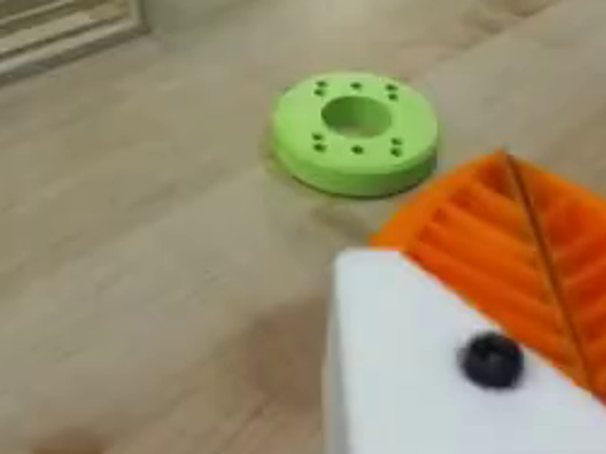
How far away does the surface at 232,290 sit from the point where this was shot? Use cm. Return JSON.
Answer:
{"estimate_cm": 39.0}
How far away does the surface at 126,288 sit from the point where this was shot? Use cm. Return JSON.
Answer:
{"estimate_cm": 38.9}
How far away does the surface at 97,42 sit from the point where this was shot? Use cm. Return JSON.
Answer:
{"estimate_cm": 52.6}
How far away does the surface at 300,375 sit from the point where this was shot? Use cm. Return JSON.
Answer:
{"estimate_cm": 35.9}
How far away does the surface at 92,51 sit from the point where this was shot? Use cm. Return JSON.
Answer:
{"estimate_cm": 52.8}
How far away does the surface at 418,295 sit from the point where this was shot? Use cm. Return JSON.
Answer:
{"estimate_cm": 15.1}
